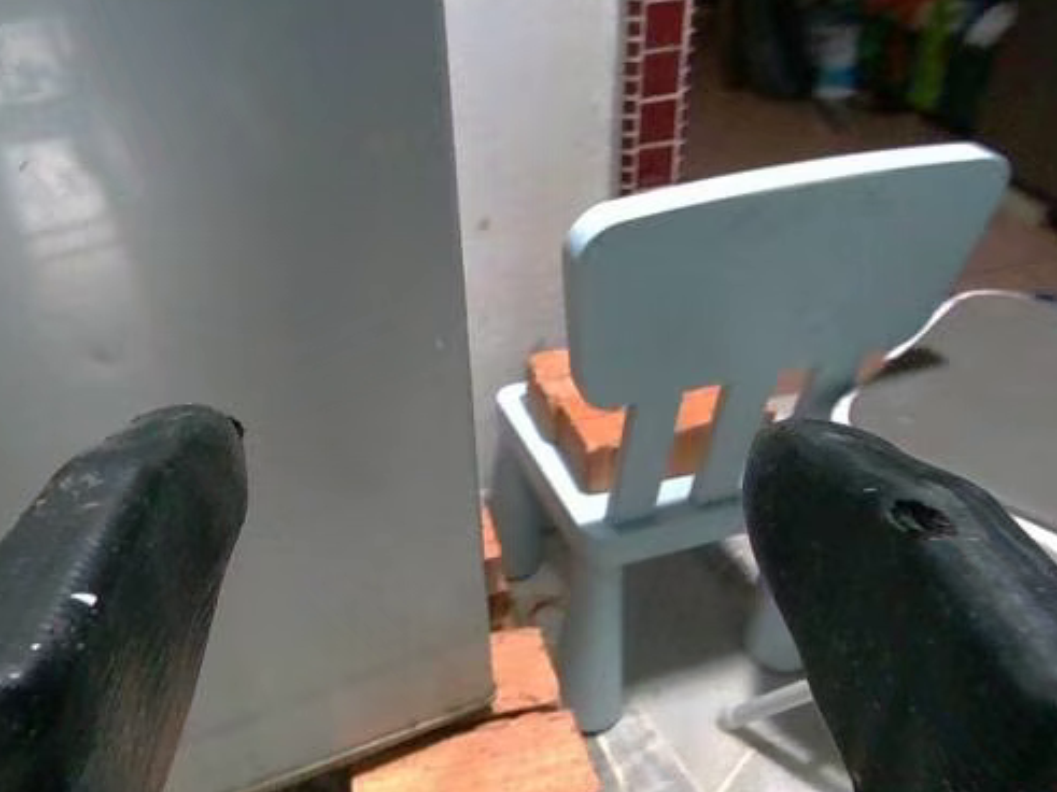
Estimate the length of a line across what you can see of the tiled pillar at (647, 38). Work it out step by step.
Physical size ≈ 6.9 cm
Edges: (622, 36), (689, 42)
Size in pixels = √((689 - 622)² + (42 - 36)²) = 67 px
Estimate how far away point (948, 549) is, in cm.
7.0
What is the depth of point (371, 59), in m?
0.459
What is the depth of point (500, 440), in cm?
105.6
